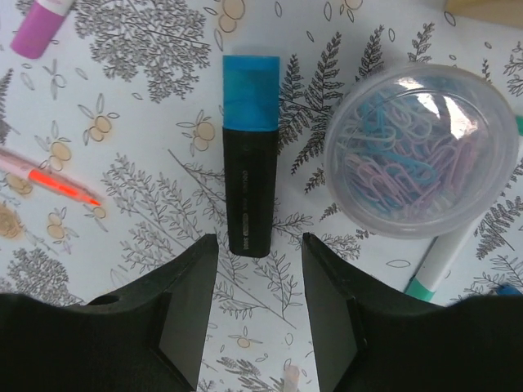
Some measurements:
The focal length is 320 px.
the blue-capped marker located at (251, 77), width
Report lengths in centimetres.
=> 2.6
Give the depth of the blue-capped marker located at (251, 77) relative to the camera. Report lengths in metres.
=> 0.141
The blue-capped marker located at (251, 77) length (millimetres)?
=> 104
